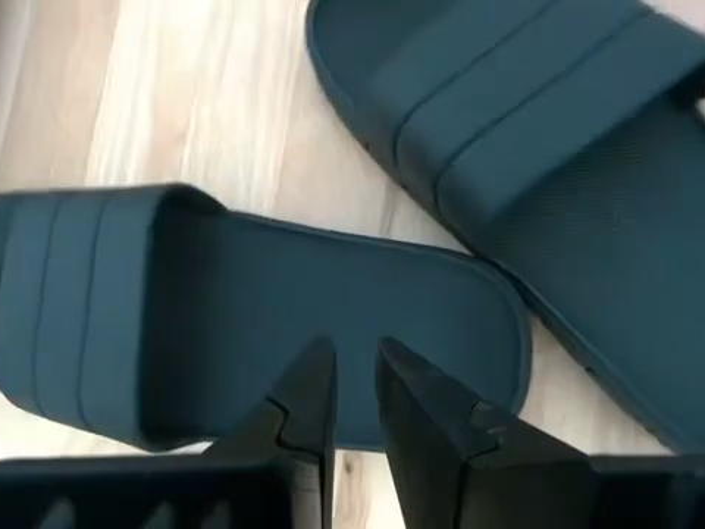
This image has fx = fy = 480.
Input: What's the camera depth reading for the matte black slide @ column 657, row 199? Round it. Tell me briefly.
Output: Estimated at 18 centimeters.
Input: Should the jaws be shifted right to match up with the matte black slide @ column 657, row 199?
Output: Yes
